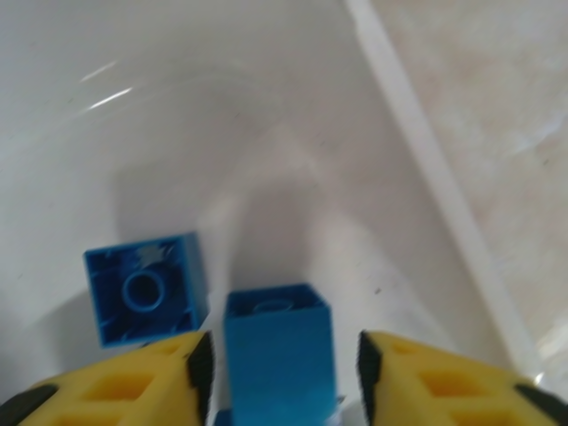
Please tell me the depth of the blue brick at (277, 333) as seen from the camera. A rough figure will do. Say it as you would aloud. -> one hundred two millimetres
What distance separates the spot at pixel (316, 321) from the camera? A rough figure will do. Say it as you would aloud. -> one hundred three millimetres
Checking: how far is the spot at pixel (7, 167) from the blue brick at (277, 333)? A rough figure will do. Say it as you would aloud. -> one hundred sixteen millimetres
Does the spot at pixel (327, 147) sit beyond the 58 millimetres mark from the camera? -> yes
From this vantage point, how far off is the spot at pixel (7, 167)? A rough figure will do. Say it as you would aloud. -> one hundred twenty-seven millimetres
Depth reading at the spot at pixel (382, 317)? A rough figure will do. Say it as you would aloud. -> one hundred thirty-five millimetres
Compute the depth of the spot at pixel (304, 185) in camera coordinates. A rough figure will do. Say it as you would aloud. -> one hundred thirty-three millimetres
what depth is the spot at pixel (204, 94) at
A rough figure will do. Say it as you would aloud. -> one hundred thirty millimetres
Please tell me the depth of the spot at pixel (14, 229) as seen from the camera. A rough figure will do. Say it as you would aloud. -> one hundred thirty-two millimetres
